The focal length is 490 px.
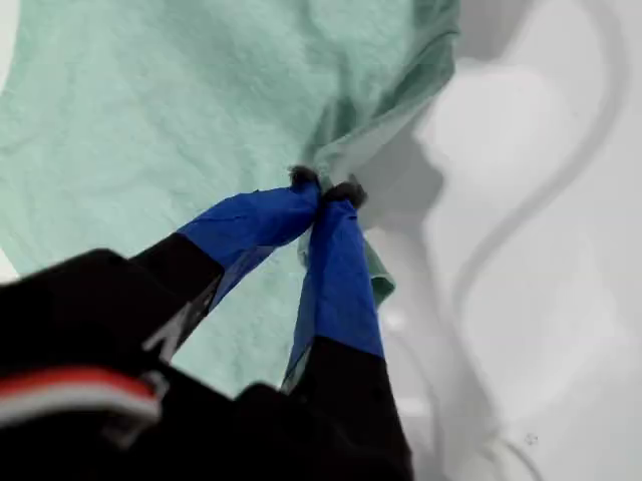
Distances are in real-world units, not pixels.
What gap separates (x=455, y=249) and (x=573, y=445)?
0.122 m

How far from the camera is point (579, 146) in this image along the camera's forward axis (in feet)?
0.744

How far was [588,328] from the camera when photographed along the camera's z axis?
245 millimetres

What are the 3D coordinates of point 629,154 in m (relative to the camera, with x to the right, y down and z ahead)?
(0.137, -0.038, 0.218)

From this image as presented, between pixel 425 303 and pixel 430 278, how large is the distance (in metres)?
0.016

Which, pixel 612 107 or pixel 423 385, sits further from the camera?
pixel 423 385

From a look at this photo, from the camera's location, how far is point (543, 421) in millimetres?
270

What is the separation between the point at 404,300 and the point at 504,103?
120 millimetres

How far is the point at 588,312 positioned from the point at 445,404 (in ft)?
0.321

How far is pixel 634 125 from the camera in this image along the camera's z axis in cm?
21.3

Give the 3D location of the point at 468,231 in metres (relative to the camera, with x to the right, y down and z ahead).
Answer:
(0.079, -0.005, 0.258)

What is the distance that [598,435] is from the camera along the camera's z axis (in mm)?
257

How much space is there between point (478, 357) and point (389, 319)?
0.054 metres

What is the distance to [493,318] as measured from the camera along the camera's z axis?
26.6 centimetres

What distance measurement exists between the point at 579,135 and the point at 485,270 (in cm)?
7.9

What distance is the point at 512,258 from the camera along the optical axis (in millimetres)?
253

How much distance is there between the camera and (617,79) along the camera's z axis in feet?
0.693

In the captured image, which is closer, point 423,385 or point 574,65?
point 574,65

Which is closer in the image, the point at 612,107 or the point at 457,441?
the point at 612,107

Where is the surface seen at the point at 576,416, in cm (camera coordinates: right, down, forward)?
(13.5, 9.2, 26.0)

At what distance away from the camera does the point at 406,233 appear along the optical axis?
0.896 feet
